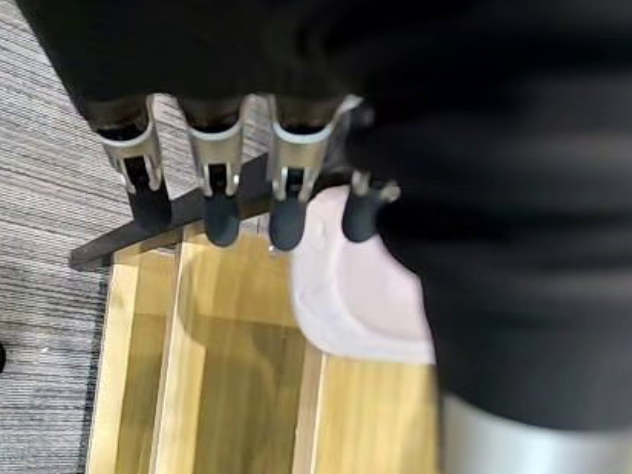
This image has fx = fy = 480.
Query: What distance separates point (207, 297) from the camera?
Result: 382 mm
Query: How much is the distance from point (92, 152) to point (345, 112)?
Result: 574 mm
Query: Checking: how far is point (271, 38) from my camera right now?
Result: 69 mm
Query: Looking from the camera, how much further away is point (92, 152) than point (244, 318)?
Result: 218 mm
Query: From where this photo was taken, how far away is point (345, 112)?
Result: 126 mm
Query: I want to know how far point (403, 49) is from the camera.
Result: 53 mm
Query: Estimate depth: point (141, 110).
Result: 112 mm
